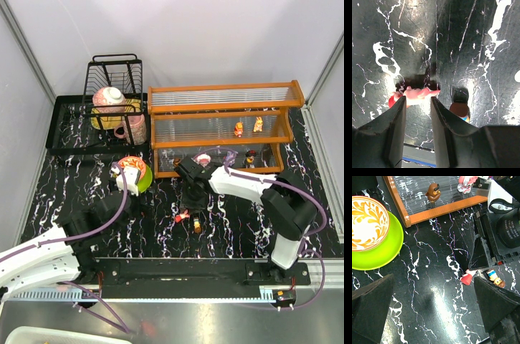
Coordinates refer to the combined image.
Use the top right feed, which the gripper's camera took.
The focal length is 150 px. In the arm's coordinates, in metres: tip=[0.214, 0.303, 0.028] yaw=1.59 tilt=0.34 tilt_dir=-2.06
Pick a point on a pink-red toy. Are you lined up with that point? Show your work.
Pink-red toy: pixel (412, 93)
Where the gripper would land: (419, 96)
Error right in the image ≈ -0.007 m
Error up in the image ≈ 0.000 m
Image right, in the arm's axes = (cos(yaw), sin(yaw)) = (cos(1.59), sin(1.59)) = (-0.019, 1.000)
Image up, in the arm's axes = (-sin(yaw), cos(yaw)) = (-1.000, -0.019)
Move = error right × image right + error up × image up = -0.007 × (-0.019, 1.000) + 0.000 × (-1.000, -0.019) = (0.000, -0.007) m
Goal = tip + move = (0.214, 0.303) + (0.000, -0.007) = (0.214, 0.296) m
Distance to move = √(0.000² + (-0.007)²) = 0.007 m
Lined up (within 0.02 m)? 0.007 < 0.02, so yes
